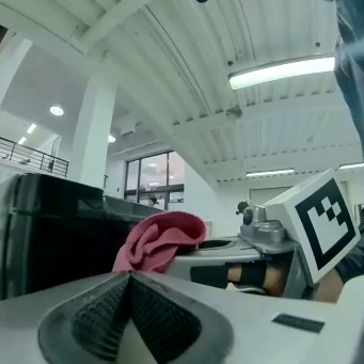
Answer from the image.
> So how far away from us is the spot at (87, 140) in this picture?
107 centimeters.
> What's farther from the viewpoint: the spot at (176, 98) or the cloth at (159, 238)?
The spot at (176, 98).
> Give me the depth of the spot at (261, 110).
235 centimeters.
> Give the depth of the spot at (189, 141) relative to the camera.
344 centimeters.
